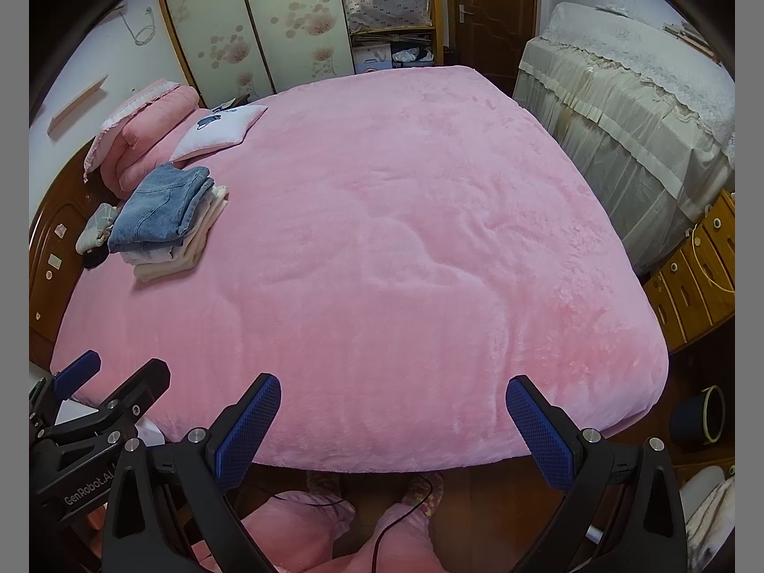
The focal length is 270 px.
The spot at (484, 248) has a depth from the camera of 51.8cm.
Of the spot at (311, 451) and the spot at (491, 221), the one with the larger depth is the spot at (491, 221).
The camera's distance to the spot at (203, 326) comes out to 51.3cm.
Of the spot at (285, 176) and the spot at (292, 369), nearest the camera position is the spot at (292, 369).
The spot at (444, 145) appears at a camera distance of 68.5cm.
